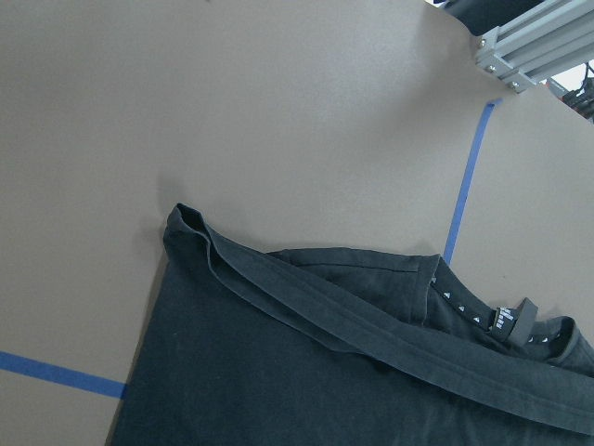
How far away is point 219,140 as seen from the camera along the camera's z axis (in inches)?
12.74

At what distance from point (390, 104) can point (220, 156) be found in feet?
0.539

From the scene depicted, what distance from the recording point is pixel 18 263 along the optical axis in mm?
268

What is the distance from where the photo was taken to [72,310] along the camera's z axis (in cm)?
27.8

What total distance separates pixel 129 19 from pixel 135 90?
52 millimetres

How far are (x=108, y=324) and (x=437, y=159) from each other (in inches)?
12.12

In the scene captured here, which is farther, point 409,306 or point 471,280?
point 471,280

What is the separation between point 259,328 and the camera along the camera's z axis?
31.6 centimetres

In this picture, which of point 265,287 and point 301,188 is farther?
point 301,188

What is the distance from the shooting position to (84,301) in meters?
0.281

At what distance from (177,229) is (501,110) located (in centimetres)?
34.3

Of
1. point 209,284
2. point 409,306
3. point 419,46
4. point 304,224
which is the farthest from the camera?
point 419,46

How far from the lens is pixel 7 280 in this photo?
265 mm

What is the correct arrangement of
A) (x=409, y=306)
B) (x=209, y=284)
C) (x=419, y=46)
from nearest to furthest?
(x=209, y=284) → (x=409, y=306) → (x=419, y=46)

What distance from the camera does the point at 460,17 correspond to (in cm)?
45.1

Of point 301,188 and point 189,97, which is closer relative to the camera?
point 189,97

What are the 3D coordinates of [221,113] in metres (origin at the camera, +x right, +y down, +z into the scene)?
(-0.057, -0.084, 0.326)

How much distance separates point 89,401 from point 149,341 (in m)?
0.051

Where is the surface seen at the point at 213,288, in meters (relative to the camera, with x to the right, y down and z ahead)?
(-0.060, 0.045, 0.308)

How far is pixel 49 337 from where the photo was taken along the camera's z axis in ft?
0.891

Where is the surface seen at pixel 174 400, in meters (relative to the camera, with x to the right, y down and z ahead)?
(-0.084, 0.119, 0.293)

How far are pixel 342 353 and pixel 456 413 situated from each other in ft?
0.433

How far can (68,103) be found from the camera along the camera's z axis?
0.286 metres
